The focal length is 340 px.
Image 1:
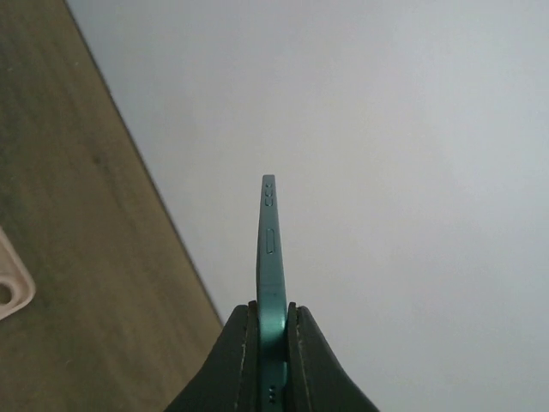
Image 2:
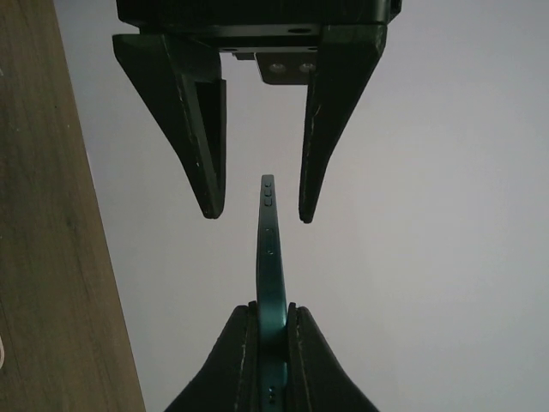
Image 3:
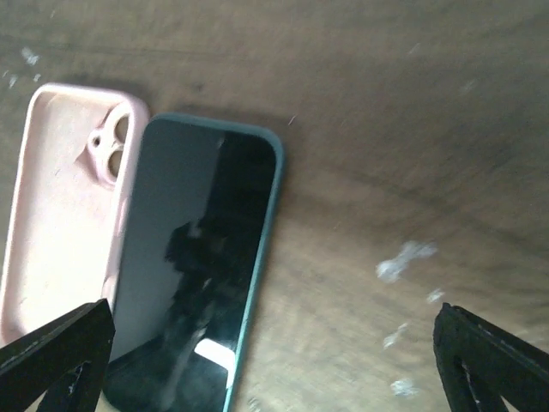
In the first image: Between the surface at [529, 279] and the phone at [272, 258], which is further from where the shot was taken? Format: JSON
{"value": "surface at [529, 279]"}
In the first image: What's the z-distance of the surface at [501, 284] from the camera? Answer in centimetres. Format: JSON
{"value_cm": 46.7}
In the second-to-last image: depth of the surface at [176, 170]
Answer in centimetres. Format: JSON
{"value_cm": 56.3}
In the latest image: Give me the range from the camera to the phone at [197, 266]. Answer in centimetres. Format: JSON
{"value_cm": 14.8}
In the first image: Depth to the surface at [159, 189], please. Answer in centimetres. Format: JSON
{"value_cm": 54.2}
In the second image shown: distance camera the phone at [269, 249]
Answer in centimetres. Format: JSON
{"value_cm": 11.1}
